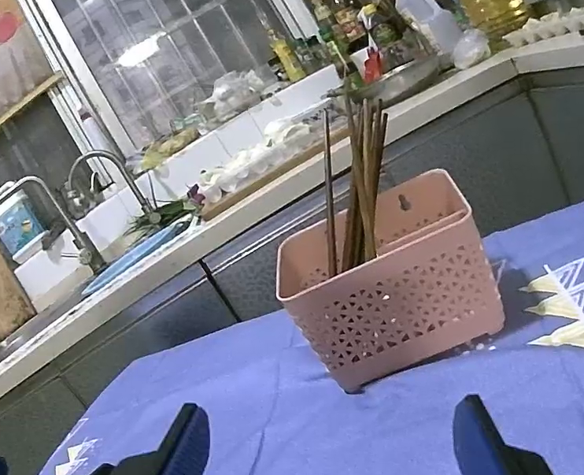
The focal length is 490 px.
Tell me the distance from the viewpoint to the caddy at x=393, y=303. Give it in m. Use a full sentence.
From the lens, the caddy at x=393, y=303 is about 0.36 metres away.
What's the camera's distance to point x=4, y=1? Give it in m. Use a full sentence.
Relative to the camera, point x=4, y=1 sits at a depth of 1.23 metres.
Depth to the chopsticks at x=362, y=177, please. Give it in m. Use a full sentence.
Along the camera's viewing axis, the chopsticks at x=362, y=177 are 0.41 metres out.
Where along the depth axis is point x=49, y=64, counting from the camera? Give it in m. Tell me briefly.
Point x=49, y=64 is at a depth of 1.31 metres.
Depth estimate for point x=90, y=78, please. Give it in m. Tell me briefly.
The scene depth at point x=90, y=78 is 1.40 metres.
What is the depth value of point x=27, y=86? Give it in m. Tell me briefly.
Along the camera's viewing axis, point x=27, y=86 is 1.31 metres out.
Need depth of point x=497, y=243 from the camera. Give it in m. Tell me briefly.
The photo places point x=497, y=243 at a depth of 0.49 metres.
Point x=179, y=55 is how far from the camera? Give it in m. Use a full sentence.
As far as I can tell, point x=179, y=55 is 1.51 metres from the camera.
